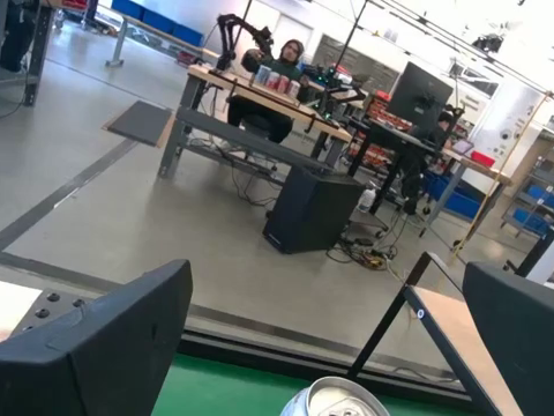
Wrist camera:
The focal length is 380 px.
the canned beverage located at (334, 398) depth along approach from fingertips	5.4 centimeters
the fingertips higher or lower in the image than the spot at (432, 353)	Higher
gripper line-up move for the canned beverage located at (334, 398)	Right: 1.0 centimeters, then down: 10.3 centimeters
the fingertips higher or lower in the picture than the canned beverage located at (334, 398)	Higher
